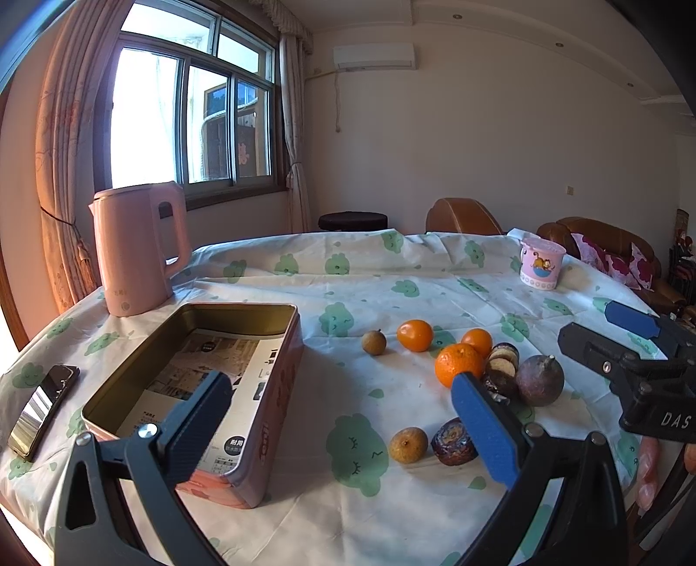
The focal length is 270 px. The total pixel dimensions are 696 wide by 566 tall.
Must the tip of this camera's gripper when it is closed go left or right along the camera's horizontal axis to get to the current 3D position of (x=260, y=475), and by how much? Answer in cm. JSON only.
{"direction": "left", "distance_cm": 4.9}

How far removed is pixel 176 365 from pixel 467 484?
29.6 cm

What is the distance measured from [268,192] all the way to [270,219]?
23.4 centimetres

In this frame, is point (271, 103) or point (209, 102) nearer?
point (209, 102)

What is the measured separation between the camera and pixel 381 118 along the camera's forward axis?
212.3 centimetres

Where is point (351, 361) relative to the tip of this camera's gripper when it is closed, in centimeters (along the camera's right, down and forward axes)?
(1.1, 2.9, 13.3)

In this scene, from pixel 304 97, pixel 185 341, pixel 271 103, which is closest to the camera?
pixel 185 341

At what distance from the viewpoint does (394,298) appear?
1.293 ft

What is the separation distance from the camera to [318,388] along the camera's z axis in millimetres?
230

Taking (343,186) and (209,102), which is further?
(343,186)

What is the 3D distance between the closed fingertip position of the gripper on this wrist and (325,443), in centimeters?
8.5

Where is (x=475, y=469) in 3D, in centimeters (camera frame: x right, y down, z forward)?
(9.5, 12.0, 14.1)

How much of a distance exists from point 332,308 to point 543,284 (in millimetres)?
413

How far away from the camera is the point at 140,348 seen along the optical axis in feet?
0.668

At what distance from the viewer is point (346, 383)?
0.235 meters

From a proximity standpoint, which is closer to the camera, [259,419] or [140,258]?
[259,419]

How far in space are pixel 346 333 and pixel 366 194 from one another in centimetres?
243.1

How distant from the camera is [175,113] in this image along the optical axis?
103.6 cm

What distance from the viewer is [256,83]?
63.40 inches

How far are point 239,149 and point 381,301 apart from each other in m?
1.974

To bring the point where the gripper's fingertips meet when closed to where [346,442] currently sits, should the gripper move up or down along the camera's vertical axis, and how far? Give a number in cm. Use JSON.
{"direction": "down", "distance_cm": 7.1}

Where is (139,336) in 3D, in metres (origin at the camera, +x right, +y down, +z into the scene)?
(-0.283, 0.054, 0.295)

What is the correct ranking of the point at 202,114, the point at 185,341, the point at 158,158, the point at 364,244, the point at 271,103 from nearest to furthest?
the point at 185,341, the point at 364,244, the point at 158,158, the point at 202,114, the point at 271,103

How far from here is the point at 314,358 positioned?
269 millimetres

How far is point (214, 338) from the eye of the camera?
29.3cm

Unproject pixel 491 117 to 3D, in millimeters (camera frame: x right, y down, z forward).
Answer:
(1453, -1733, 1813)

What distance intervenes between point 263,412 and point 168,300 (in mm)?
367
